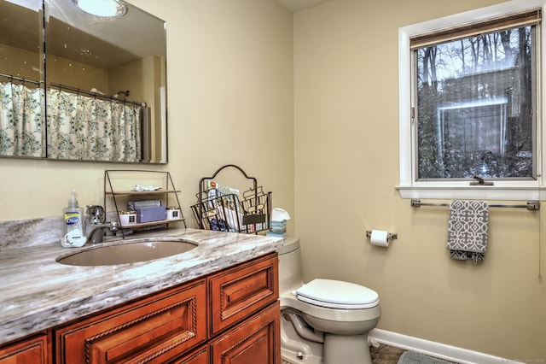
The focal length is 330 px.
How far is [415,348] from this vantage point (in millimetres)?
2057

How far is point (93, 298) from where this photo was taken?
1.97 feet

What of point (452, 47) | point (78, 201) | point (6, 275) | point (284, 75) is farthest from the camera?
point (284, 75)

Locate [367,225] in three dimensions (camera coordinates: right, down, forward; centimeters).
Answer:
(64, 29, 221)

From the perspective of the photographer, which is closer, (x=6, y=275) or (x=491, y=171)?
(x=6, y=275)

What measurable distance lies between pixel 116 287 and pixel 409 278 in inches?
75.5

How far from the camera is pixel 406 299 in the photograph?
2.10 metres

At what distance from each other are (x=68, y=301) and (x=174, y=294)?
25 cm

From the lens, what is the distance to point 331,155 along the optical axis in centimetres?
235

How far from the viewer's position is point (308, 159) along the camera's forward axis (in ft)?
8.08

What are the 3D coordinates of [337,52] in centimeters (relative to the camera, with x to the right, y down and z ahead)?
(46, -92, 233)

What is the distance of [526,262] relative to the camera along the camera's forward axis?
70.2 inches

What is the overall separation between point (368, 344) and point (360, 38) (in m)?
1.96

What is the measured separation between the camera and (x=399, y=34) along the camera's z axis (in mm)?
2098

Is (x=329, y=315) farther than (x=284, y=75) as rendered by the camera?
No

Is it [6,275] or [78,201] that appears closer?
[6,275]

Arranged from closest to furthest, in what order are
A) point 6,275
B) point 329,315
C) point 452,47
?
point 6,275 < point 329,315 < point 452,47

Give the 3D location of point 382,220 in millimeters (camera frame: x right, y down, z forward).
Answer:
(726, 257, 2164)

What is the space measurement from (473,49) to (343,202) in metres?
1.24

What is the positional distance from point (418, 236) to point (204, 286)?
163cm

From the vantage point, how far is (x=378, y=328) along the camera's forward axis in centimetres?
219

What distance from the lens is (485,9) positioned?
1865mm

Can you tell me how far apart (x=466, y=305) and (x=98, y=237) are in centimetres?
199
